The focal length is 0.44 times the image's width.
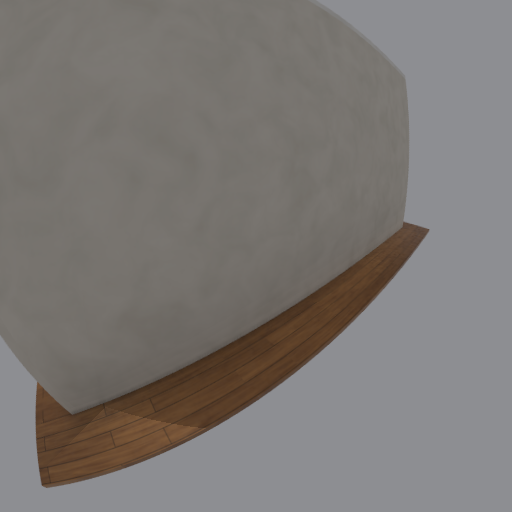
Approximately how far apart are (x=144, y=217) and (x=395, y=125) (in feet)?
11.41

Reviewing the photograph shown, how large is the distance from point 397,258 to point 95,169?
3.30 meters

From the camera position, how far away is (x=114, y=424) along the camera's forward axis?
0.95 meters

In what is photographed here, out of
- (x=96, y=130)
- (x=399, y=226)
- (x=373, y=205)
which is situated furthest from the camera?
(x=399, y=226)

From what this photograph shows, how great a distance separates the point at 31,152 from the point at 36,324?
858 millimetres

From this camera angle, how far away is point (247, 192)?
4.391 feet

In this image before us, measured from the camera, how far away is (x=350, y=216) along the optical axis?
2.21 meters

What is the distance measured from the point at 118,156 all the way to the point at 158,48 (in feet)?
2.02

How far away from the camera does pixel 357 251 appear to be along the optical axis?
2.58 m

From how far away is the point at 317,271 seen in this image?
2.11m

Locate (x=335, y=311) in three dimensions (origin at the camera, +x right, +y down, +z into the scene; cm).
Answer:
(72.3, 50.5, 189.7)

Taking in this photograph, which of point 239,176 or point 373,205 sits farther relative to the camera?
point 373,205

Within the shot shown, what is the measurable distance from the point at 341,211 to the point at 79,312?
225.9 cm

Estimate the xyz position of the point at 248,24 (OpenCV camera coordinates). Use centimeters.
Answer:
(-4.8, -149.0, 87.7)

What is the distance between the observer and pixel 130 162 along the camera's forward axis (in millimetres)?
869

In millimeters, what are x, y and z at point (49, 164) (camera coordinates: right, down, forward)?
(-908, -402, 619)

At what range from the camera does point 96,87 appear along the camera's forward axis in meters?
0.62

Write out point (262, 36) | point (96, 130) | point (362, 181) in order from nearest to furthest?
point (96, 130), point (262, 36), point (362, 181)

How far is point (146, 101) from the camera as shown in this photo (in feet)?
2.62

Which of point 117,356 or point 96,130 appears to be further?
point 117,356

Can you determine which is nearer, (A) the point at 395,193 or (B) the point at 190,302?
(B) the point at 190,302

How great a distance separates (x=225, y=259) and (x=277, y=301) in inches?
27.66

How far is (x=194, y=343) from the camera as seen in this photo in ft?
4.75
